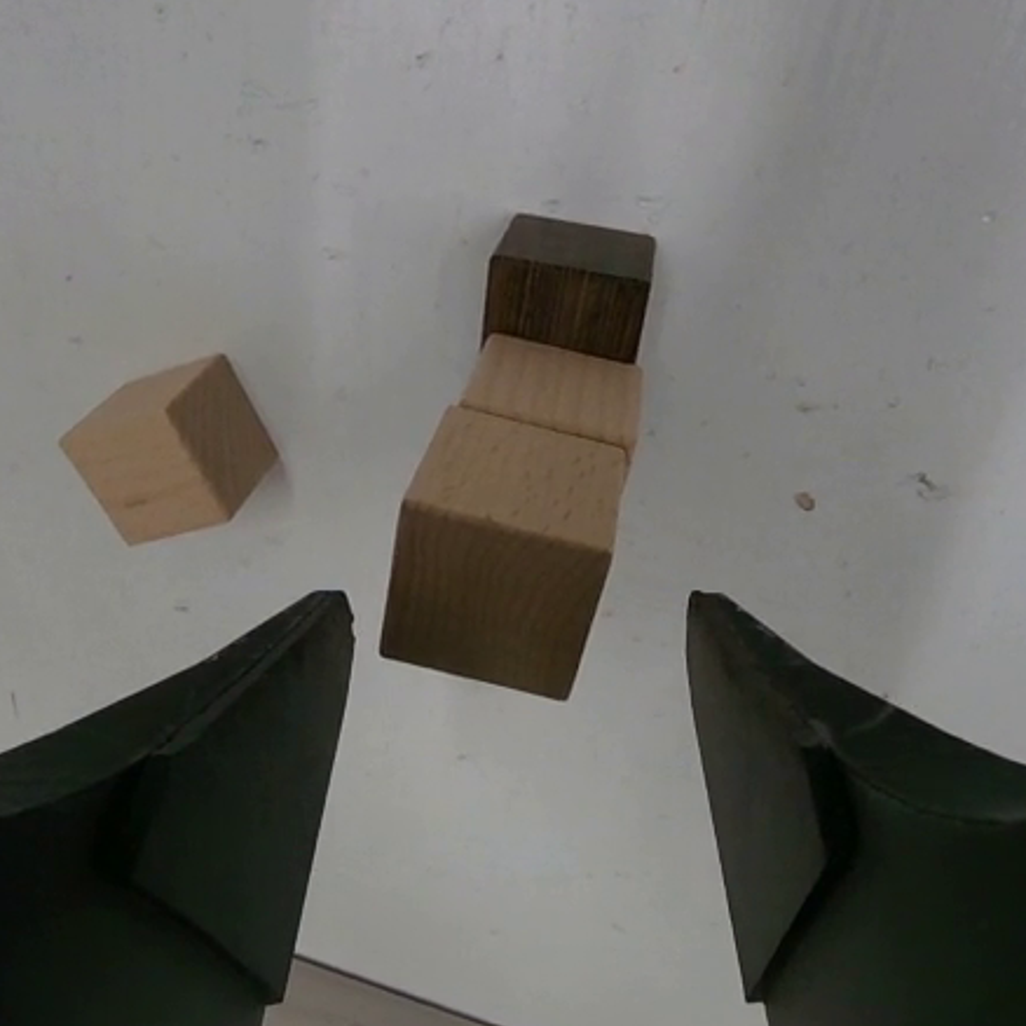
### Would a gripper nudging the tan cube located at (174, 453) straight to the image's closest side edge push it right or left?
left

### Suppose a robot labels objects in order along a horizontal pass, and the tan cube located at (174, 453) gets an earlier label than the light tan block located at (507, 523). Did it start at the right or left?
left

### If a depth cutoff kept only the closer of the light tan block located at (507, 523) and the tan cube located at (174, 453), would the light tan block located at (507, 523) be cut out?
no

